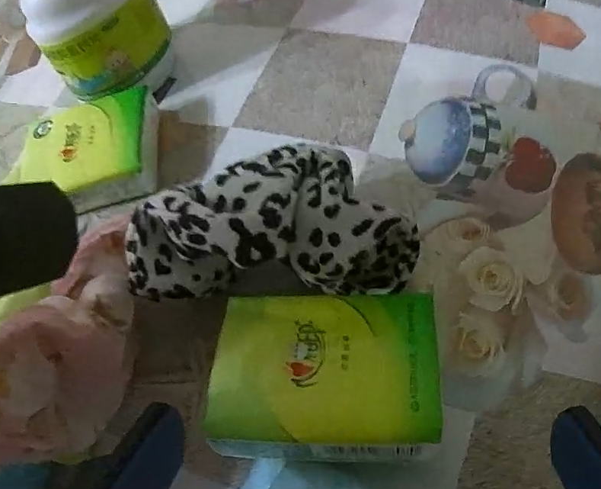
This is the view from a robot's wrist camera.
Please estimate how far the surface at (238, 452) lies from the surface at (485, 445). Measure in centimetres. 7.6 cm
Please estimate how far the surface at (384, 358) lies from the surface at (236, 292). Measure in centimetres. 6.5 cm
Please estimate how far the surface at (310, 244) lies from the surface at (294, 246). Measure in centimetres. 0.5 cm
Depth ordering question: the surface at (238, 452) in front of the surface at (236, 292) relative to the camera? yes
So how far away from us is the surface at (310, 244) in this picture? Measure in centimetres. 12.2 cm
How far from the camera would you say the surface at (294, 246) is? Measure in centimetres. 12.3 cm
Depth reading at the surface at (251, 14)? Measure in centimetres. 23.2 cm
